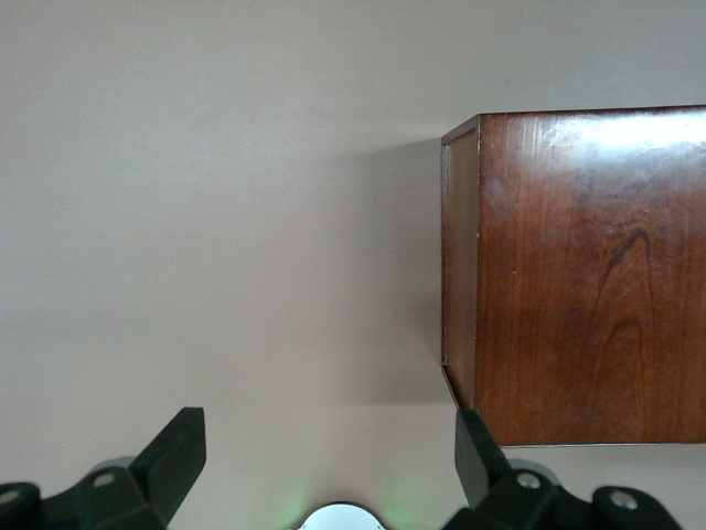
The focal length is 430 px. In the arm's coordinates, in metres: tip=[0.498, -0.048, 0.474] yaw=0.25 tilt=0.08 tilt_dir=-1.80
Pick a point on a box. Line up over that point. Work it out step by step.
Box: pixel (575, 209)
Where the gripper would land: (361, 261)
Error right in the image: about 0.213 m
Error up in the image: about 0.077 m
Image right, in the arm's axes = (cos(yaw), sin(yaw)) = (cos(0.25), sin(0.25)) = (0.969, 0.247)
Image up, in the arm's axes = (-sin(yaw), cos(yaw)) = (-0.247, 0.969)
Move = error right * image right + error up * image up = 0.213 * (0.969, 0.247) + 0.077 * (-0.247, 0.969) = (0.187, 0.127) m
Target = tip + move = (0.498, -0.048) + (0.187, 0.127) = (0.685, 0.079) m
Distance to move = sqrt(0.187^2 + 0.127^2) = 0.226 m
Lined up before moving (within 0.02 m)? 0.226 >= 0.02, so no
